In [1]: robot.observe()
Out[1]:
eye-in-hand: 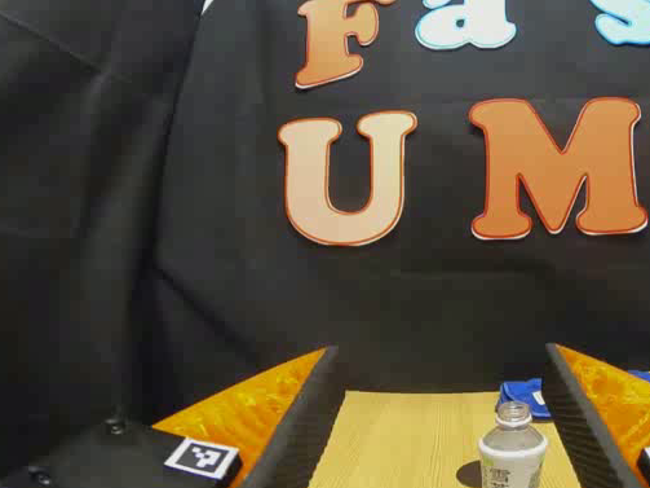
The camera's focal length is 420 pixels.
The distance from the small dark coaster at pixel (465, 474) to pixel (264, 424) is 482 mm.
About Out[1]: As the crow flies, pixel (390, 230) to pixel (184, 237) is 477 mm.
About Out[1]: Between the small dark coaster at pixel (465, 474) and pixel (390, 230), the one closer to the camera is the small dark coaster at pixel (465, 474).
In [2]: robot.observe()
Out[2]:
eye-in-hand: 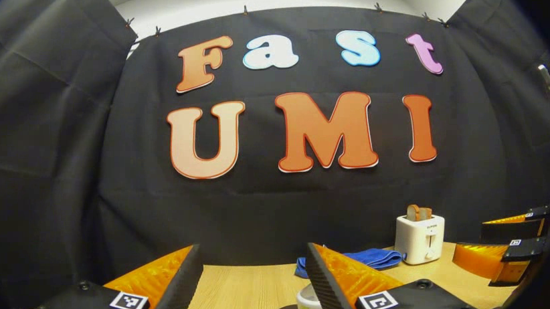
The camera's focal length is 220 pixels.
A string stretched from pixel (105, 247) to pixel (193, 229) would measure 387 mm.
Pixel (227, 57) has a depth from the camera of 828 mm.
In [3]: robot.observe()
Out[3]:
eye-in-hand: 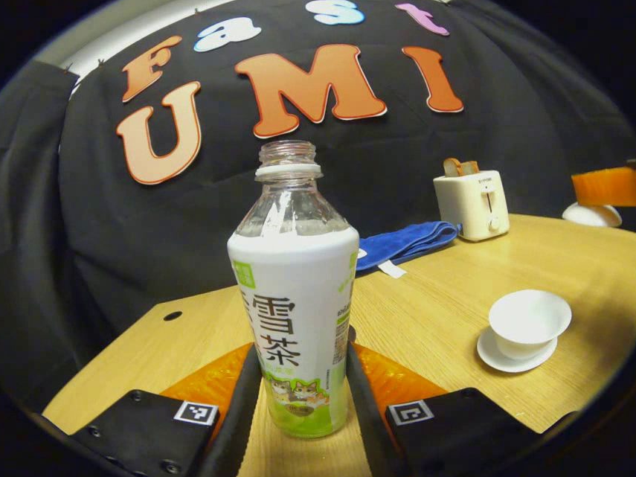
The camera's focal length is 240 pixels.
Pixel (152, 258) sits 538 mm from the camera.
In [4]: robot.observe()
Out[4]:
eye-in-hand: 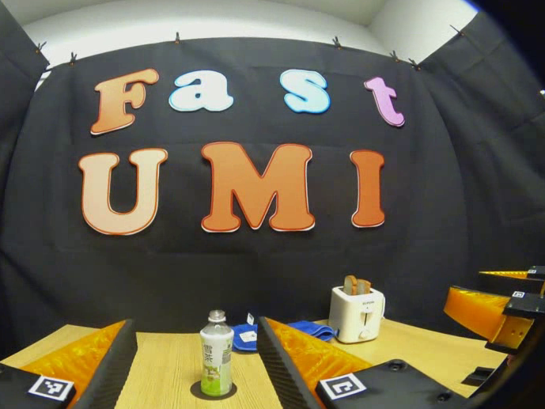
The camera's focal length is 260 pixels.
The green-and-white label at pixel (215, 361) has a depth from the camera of 325 mm.
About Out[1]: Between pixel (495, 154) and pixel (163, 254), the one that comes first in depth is pixel (495, 154).
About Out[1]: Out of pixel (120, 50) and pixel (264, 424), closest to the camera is pixel (264, 424).
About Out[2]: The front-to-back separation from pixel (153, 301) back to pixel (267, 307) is 284 mm.
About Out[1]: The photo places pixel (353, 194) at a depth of 816 mm.
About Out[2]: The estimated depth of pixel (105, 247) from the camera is 540 mm.
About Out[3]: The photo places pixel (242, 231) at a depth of 87 mm.
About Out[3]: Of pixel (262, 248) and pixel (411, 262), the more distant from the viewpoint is pixel (411, 262).
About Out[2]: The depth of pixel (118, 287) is 66 mm.
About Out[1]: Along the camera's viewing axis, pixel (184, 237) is 931 mm out.
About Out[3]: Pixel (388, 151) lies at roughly 548 mm from the camera.
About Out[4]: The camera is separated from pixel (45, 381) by 38 mm.
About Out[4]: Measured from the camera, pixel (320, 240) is 780 mm away.
